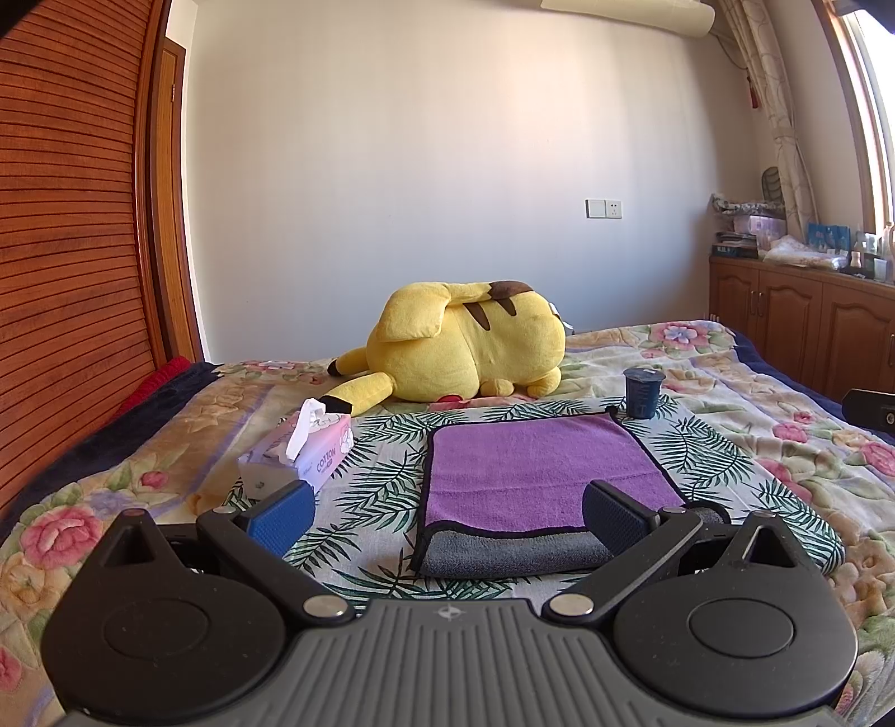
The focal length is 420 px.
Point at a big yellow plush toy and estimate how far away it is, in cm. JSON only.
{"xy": [439, 339], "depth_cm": 73.4}
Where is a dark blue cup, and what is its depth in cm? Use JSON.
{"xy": [641, 382], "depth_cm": 57.1}
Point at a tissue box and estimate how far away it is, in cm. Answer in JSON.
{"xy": [324, 450], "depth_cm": 47.4}
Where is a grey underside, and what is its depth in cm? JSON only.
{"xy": [455, 553], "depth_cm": 32.7}
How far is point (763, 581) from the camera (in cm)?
5.5
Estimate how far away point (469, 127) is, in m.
1.497
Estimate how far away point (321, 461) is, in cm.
46.6
